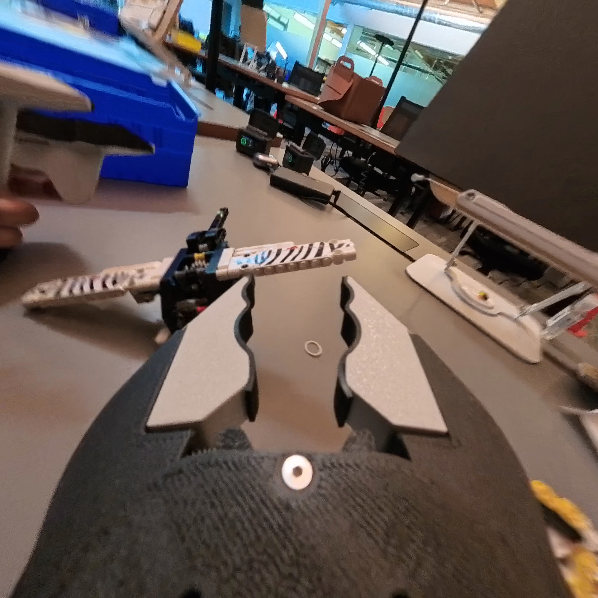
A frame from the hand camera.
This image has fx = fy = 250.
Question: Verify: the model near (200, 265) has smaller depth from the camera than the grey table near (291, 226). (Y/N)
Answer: Y

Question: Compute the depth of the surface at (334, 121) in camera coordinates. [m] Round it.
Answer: 1.75 m

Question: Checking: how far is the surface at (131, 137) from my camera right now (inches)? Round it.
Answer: 7 in

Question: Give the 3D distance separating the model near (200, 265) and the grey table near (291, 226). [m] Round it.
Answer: 0.27 m

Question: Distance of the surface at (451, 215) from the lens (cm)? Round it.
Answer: 388 cm

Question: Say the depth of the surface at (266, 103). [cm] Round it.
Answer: 292 cm

